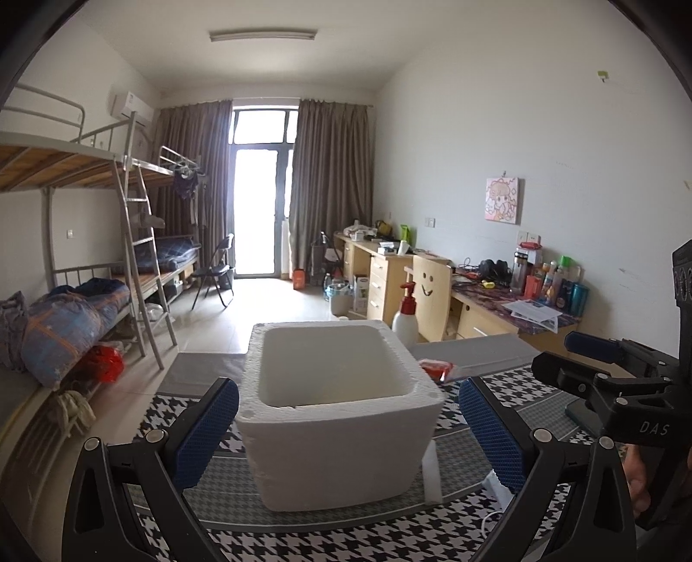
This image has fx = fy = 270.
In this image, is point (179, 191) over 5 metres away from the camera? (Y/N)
N
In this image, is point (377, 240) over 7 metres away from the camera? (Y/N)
N
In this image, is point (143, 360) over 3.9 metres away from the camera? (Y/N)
N
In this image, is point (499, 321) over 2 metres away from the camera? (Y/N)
N
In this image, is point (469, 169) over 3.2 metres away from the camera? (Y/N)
N
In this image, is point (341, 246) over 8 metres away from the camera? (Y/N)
N
